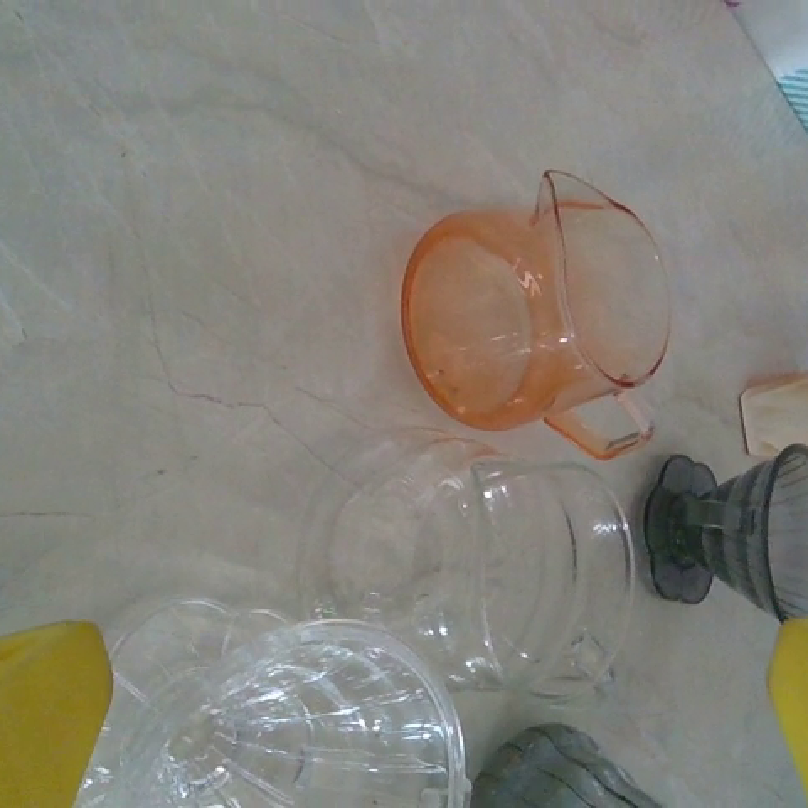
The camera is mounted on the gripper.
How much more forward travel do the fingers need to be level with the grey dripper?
It's 21.5 cm.

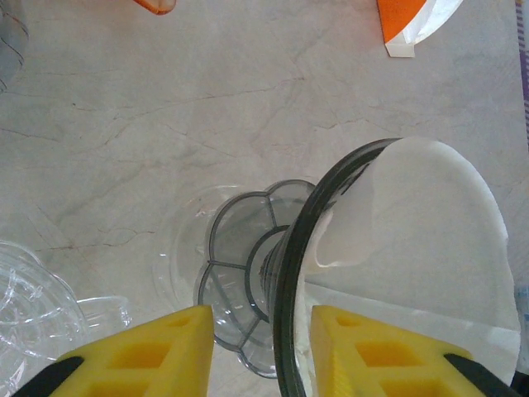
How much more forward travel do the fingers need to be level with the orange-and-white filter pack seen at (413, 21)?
It's 31.5 cm.

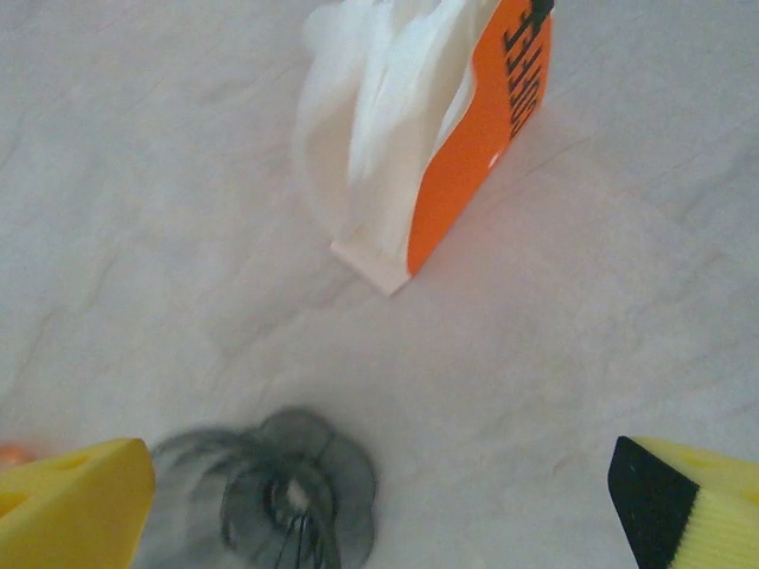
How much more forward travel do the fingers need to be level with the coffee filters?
It's 10.3 cm.

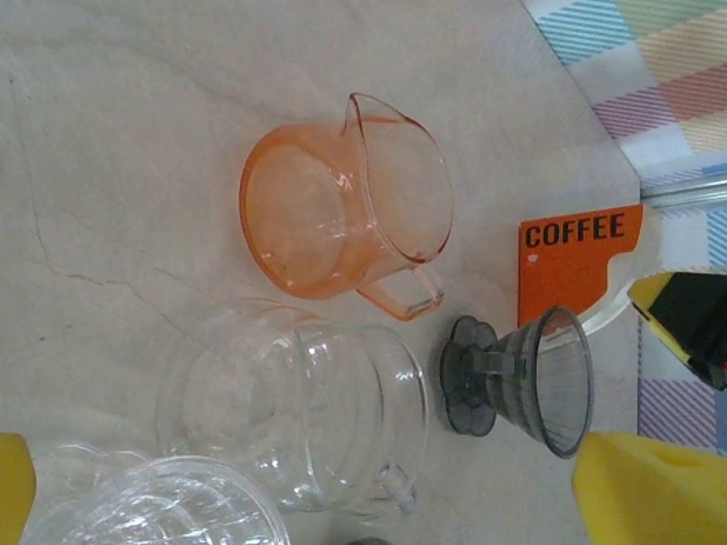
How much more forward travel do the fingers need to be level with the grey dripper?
It's 21.1 cm.

